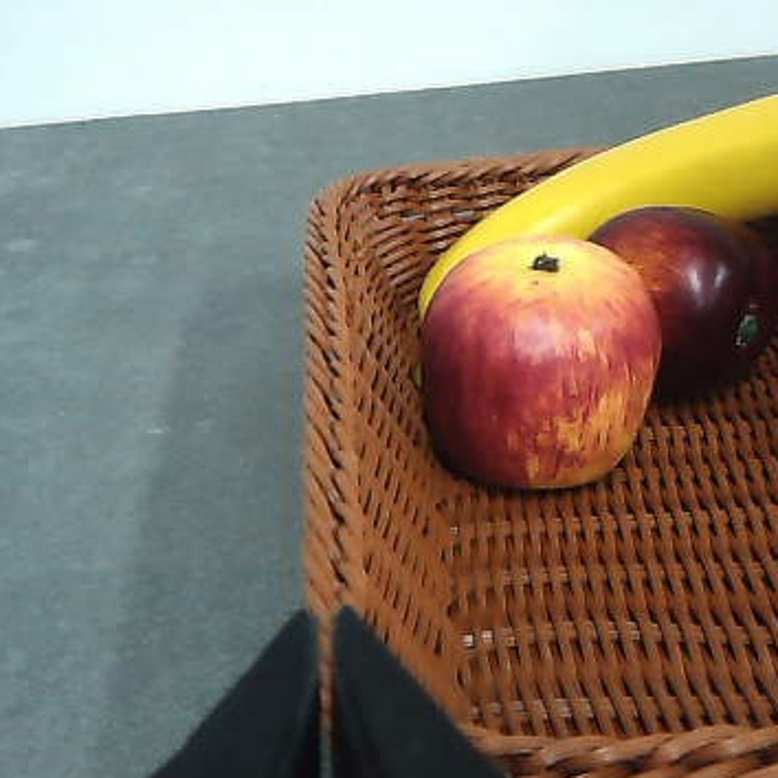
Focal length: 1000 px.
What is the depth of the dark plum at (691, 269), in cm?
32.9
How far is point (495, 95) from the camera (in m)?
0.679
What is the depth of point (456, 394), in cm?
29.1
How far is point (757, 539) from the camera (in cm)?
28.8
